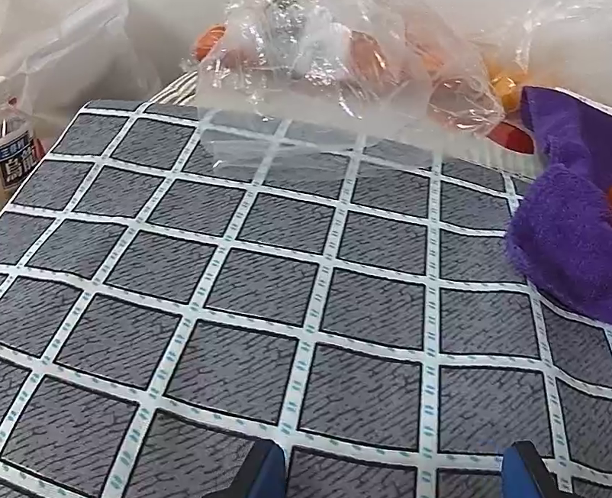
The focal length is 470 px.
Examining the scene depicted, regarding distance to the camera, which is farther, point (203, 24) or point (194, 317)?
point (203, 24)

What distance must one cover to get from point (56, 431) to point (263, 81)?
8.56 inches

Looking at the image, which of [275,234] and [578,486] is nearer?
[578,486]

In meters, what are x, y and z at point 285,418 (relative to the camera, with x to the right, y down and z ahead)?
(-0.007, 0.050, 0.133)

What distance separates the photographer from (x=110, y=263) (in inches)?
7.01

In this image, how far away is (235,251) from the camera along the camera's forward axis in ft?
0.623

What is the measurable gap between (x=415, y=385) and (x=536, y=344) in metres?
0.050

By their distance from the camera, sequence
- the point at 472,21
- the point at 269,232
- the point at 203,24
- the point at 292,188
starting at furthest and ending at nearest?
the point at 203,24
the point at 472,21
the point at 292,188
the point at 269,232

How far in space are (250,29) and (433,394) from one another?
9.51 inches

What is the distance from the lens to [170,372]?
142mm

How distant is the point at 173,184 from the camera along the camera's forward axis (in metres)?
0.222

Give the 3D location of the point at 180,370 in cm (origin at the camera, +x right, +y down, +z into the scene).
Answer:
(-4.1, 3.7, 14.4)

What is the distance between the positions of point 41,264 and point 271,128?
0.138 meters

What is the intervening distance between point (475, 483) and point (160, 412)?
0.096m

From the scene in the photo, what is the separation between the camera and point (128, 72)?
431mm

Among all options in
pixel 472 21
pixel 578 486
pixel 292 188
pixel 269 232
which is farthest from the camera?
pixel 472 21

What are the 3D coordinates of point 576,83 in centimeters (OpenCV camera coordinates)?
(22.6, -15.6, 34.6)

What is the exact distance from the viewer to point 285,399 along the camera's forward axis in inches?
5.43

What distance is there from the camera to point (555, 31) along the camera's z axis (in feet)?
1.134

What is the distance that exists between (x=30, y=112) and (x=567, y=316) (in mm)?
446

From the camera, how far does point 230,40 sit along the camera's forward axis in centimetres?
26.9

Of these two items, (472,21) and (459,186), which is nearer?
(459,186)

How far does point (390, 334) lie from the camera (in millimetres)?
161
